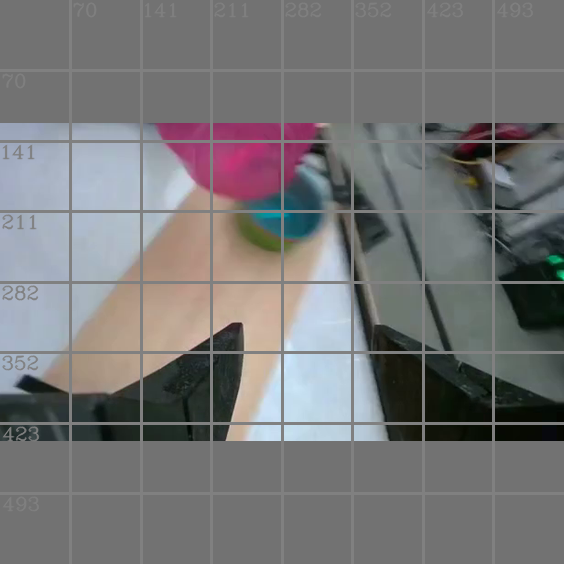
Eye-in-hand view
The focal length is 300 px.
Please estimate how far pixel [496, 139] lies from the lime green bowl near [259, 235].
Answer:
~3.15 m
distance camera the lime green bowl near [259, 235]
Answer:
~0.38 m
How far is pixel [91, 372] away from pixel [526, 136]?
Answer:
~3.57 m
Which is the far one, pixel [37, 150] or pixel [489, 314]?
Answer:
pixel [489, 314]
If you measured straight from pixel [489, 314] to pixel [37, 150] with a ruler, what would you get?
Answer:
~2.78 m
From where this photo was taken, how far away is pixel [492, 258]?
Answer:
~2.63 m
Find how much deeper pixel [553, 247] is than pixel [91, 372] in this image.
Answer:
~2.23 m
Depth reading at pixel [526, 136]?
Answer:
~2.61 m
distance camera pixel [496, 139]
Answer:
~2.59 m
